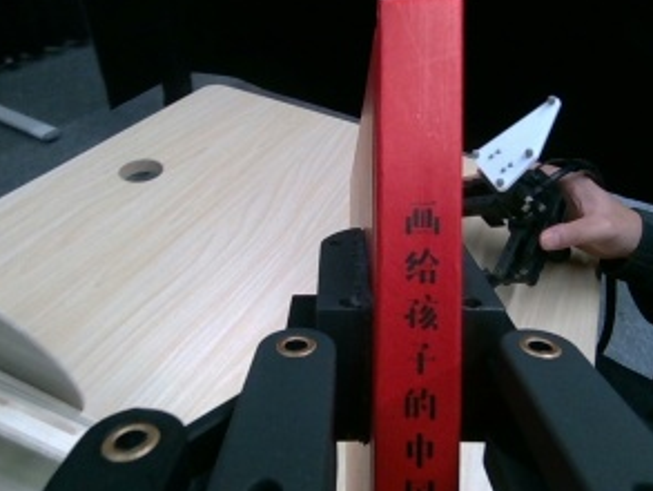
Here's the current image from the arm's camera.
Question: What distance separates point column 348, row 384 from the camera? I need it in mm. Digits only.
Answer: 80

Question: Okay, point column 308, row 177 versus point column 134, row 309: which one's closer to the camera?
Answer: point column 134, row 309

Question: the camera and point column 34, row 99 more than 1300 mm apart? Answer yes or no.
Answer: Yes.

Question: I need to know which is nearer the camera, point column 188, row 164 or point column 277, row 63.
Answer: point column 188, row 164

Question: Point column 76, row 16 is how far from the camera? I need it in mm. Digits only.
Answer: 2442

